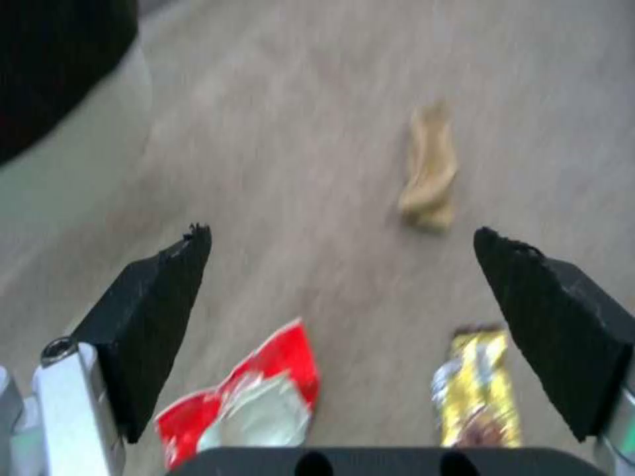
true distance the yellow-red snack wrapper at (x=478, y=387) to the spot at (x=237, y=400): 23.6 centimeters.
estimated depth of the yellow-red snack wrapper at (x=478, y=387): 32.5 centimeters.
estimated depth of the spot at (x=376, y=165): 51.9 centimeters.
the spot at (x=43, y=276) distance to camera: 43.2 centimeters.
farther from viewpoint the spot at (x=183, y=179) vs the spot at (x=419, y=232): The spot at (x=183, y=179).
